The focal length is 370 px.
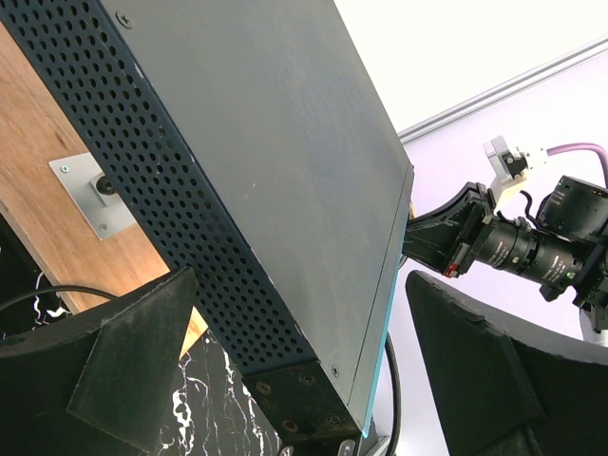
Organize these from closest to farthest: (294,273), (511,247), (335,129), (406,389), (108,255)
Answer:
(294,273)
(335,129)
(511,247)
(108,255)
(406,389)

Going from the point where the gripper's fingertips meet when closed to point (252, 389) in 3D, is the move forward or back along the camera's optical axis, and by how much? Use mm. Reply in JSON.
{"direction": "forward", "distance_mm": 21}

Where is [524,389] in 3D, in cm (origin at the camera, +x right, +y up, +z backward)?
(4.3, -3.1, -7.2)

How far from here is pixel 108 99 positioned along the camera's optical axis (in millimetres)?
130

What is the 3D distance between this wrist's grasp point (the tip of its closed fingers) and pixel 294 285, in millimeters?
8

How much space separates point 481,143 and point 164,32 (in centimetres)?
94.8

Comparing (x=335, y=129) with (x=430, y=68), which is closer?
(x=335, y=129)

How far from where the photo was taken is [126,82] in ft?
0.412

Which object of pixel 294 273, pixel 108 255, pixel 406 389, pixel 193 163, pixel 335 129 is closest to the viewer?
pixel 193 163

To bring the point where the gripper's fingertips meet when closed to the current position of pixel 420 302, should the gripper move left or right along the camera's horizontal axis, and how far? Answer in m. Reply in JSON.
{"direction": "right", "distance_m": 0.044}

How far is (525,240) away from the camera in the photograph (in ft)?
1.293

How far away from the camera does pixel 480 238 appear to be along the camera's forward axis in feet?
1.292

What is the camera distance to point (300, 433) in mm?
171

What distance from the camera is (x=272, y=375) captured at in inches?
6.39

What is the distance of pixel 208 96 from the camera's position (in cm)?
15.0

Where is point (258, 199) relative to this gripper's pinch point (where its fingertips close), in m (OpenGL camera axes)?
(-0.018, 0.033, -0.007)

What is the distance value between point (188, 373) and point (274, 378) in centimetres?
36.0

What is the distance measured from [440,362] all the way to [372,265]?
133 mm

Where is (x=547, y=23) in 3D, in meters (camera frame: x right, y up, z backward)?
(0.557, 0.479, -0.843)

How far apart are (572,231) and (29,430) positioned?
0.453 meters

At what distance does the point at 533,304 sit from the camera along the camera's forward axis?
837mm

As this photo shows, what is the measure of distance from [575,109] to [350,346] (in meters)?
0.971

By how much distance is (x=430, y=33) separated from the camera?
903 mm

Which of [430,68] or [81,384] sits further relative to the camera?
[430,68]

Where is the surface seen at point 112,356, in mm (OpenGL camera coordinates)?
(-45, -29, -85)

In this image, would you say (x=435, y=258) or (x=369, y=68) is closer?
(x=435, y=258)
